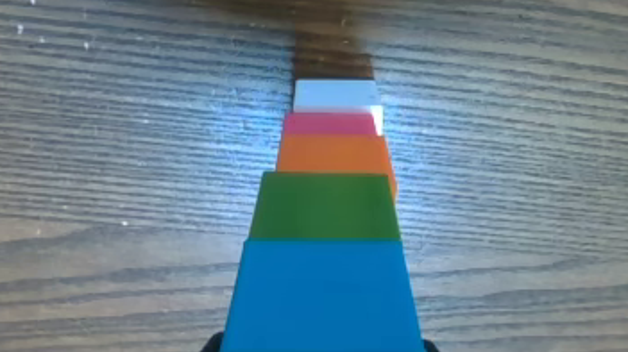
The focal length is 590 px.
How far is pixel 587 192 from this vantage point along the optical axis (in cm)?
20.7

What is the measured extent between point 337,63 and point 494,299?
4.44 inches

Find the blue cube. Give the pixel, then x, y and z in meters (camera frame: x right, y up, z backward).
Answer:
[322,345], at (0.001, -0.022, -0.074)

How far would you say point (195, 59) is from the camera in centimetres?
18.7

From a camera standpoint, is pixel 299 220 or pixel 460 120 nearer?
pixel 299 220

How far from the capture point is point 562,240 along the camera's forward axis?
21.6 cm

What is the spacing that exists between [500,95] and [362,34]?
0.164ft

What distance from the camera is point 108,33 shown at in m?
0.18

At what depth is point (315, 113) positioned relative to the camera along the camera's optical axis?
0.532 ft

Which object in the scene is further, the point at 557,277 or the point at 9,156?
the point at 557,277

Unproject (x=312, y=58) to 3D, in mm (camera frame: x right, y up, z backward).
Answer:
(0, 37, -186)

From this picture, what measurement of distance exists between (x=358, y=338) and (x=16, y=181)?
0.17 m

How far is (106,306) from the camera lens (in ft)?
0.75

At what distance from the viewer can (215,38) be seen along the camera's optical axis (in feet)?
0.60

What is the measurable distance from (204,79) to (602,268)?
16.3 centimetres

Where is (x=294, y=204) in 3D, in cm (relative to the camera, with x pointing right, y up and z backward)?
(-0.3, -0.5, -10.6)

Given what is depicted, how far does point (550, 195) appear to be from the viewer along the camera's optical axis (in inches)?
8.18
